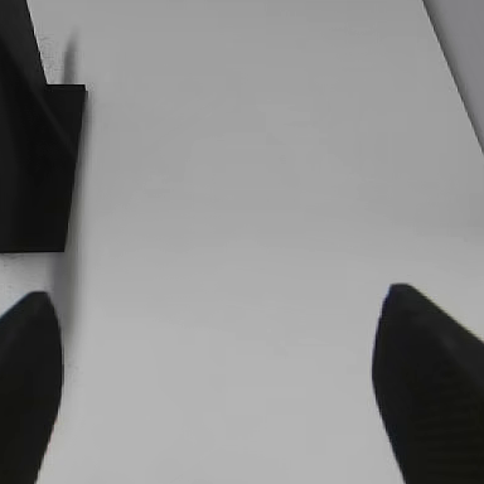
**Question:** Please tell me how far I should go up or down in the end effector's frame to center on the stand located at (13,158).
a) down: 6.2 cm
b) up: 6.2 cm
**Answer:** a) down: 6.2 cm

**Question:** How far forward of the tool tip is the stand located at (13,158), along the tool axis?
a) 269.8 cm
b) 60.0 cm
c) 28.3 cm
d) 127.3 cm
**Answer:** c) 28.3 cm

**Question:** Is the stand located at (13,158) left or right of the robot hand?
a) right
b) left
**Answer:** b) left

